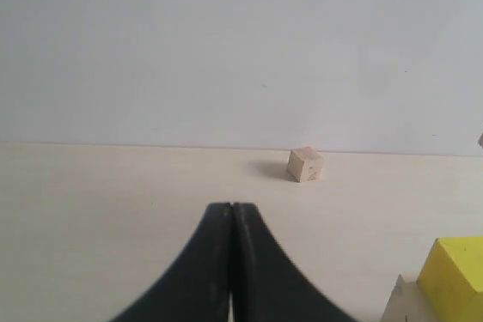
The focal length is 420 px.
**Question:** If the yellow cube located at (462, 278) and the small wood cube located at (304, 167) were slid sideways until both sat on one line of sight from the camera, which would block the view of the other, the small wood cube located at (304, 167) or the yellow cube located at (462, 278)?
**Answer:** the yellow cube

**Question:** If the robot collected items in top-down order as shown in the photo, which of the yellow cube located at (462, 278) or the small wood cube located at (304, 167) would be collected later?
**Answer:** the yellow cube

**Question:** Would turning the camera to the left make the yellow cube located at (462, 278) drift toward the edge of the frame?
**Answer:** yes

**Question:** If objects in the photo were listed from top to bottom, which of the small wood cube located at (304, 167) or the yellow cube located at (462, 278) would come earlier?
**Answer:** the small wood cube

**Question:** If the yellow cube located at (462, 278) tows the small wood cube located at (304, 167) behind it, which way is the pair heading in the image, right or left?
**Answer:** right

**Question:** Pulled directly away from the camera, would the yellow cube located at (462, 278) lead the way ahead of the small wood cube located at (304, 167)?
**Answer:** no

